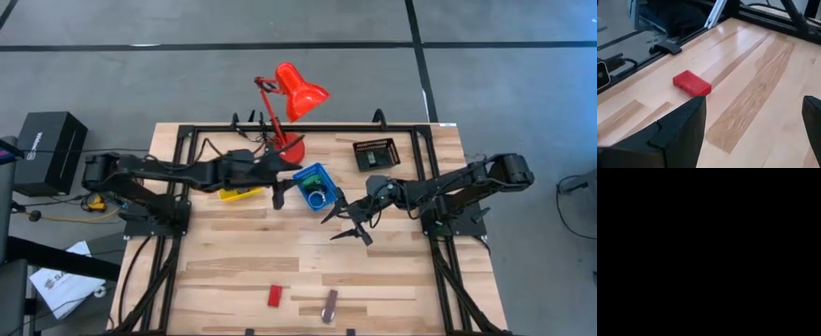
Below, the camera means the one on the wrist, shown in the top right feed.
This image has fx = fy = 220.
I want to know the distance between the gripper fingertips and the block @ (692, 82). No need to be exact.

274 mm.

